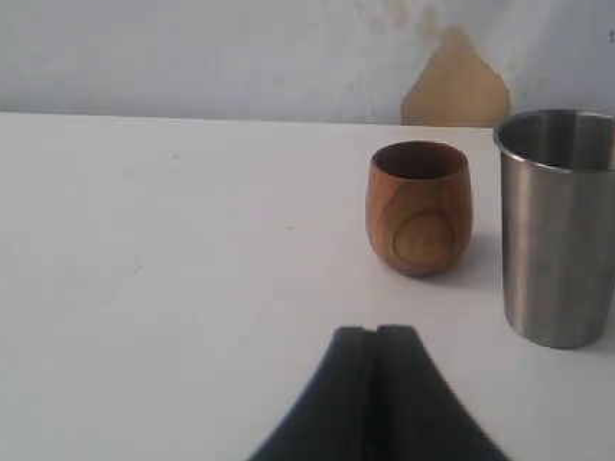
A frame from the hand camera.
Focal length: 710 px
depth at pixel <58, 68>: 823 millimetres.
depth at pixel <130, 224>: 586 millimetres.
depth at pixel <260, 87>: 788 millimetres.
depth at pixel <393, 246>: 477 millimetres.
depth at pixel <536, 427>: 371 millimetres.
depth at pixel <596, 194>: 354 millimetres.
